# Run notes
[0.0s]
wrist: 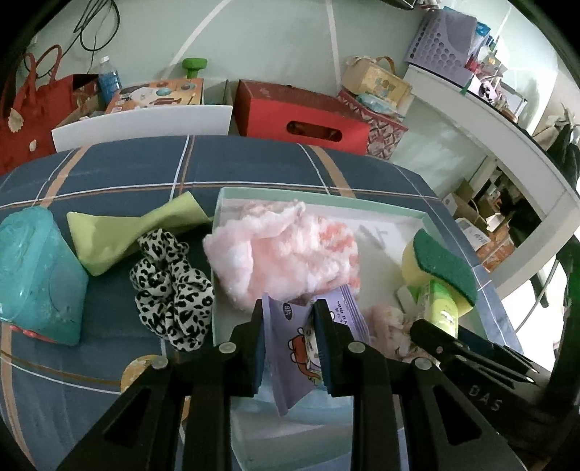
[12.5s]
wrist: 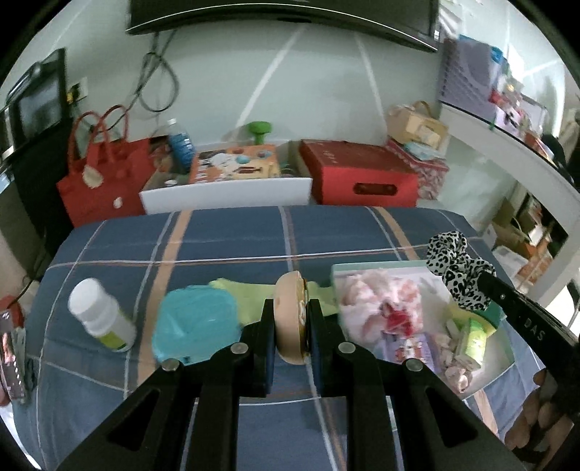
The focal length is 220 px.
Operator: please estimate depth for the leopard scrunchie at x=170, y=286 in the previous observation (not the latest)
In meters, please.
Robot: Approximately 0.138 m
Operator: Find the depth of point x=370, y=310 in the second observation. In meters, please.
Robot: Approximately 0.223 m
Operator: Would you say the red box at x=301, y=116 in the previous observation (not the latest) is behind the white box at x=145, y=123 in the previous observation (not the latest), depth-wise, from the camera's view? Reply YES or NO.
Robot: YES
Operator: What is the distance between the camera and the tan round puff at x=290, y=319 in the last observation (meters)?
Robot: Approximately 0.095 m
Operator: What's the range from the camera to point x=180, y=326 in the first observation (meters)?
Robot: Approximately 0.116 m
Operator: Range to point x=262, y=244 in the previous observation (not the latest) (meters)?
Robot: Approximately 0.163 m
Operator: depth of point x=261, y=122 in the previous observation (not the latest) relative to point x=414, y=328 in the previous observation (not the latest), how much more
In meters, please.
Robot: Approximately 0.275 m
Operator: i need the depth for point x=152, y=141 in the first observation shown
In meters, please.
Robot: Approximately 0.279 m
